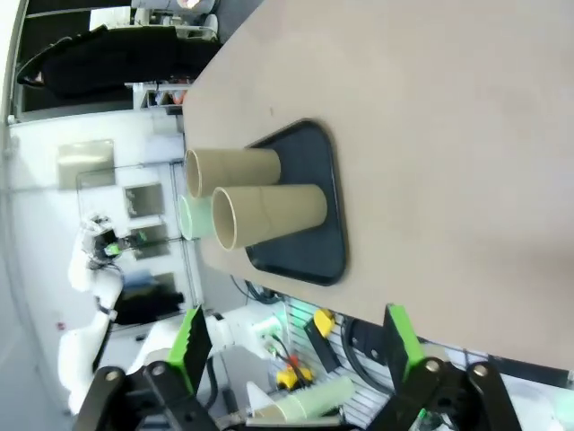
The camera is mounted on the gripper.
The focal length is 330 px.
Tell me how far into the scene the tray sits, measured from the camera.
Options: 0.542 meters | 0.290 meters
0.542 meters

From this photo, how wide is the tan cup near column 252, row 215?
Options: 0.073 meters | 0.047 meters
0.073 meters

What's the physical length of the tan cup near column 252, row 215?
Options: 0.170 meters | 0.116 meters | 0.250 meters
0.170 meters

